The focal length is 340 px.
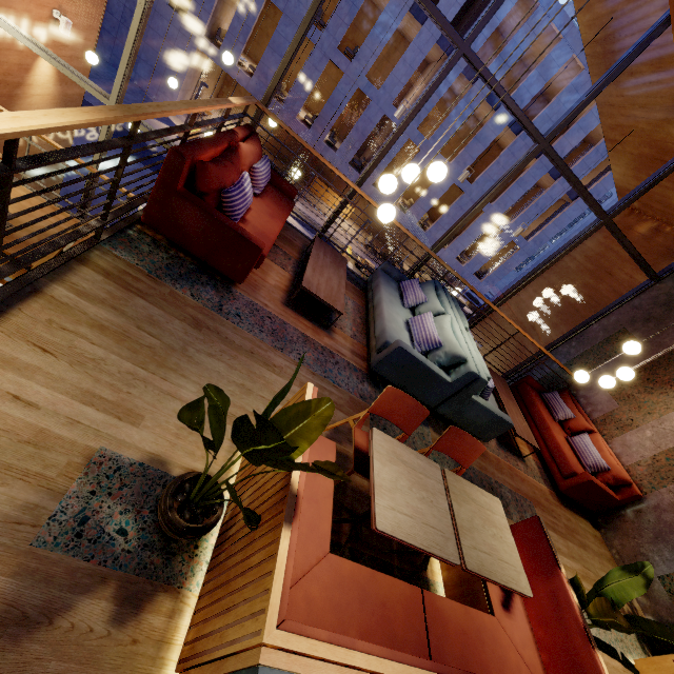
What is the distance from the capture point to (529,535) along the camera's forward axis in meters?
2.77

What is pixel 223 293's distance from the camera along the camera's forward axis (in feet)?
11.0

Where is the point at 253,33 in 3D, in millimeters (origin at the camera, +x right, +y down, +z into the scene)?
(-5737, -20820, 23094)

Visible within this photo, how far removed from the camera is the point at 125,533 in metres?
1.69

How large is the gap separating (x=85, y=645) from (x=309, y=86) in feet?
77.0

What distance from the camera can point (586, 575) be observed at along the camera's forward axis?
14.3ft

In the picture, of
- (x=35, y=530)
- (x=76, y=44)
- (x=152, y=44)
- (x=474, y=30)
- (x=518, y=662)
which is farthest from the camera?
(x=152, y=44)

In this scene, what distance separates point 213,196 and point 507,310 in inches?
367

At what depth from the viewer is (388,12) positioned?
1709 centimetres

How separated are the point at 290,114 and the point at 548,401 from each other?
67.9 ft

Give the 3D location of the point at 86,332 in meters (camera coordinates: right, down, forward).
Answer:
(-1.65, -0.03, 2.22)

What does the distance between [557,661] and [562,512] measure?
140 inches

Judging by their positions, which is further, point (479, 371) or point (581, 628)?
point (479, 371)

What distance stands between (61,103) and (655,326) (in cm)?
1339

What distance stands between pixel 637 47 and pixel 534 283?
18.7 feet

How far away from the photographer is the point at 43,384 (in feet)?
6.14

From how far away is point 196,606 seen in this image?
1632 mm

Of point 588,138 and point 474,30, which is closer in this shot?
point 474,30

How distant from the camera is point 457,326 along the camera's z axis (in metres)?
4.71

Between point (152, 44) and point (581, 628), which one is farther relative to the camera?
point (152, 44)

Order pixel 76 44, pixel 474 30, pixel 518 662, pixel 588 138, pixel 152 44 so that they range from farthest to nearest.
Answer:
pixel 588 138 > pixel 152 44 > pixel 76 44 > pixel 474 30 > pixel 518 662

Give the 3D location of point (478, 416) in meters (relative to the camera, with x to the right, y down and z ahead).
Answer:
(1.84, 1.03, 4.39)

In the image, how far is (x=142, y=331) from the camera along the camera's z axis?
2492mm
